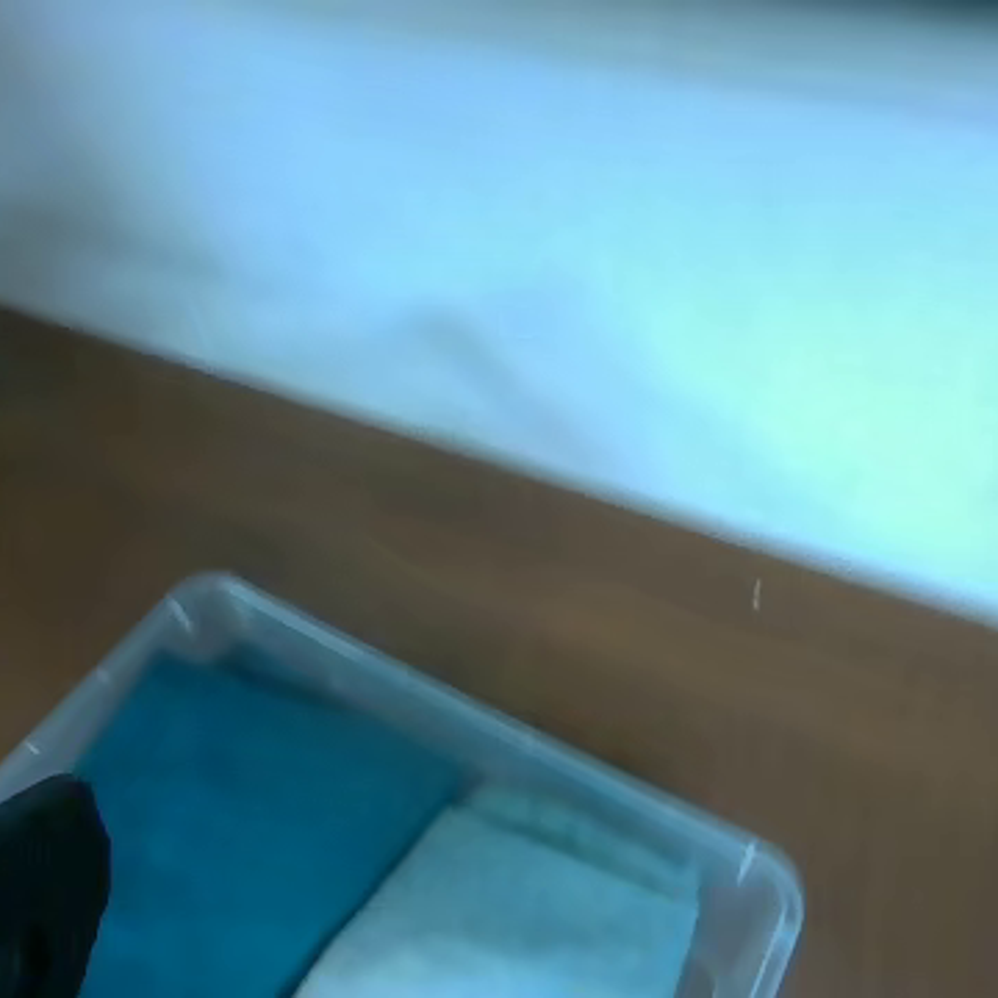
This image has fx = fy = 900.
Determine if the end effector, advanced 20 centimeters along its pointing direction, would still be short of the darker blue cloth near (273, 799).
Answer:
Yes
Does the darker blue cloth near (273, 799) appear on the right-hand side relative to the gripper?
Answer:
No
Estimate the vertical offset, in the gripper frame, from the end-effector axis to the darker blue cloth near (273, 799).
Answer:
26.8 centimeters down
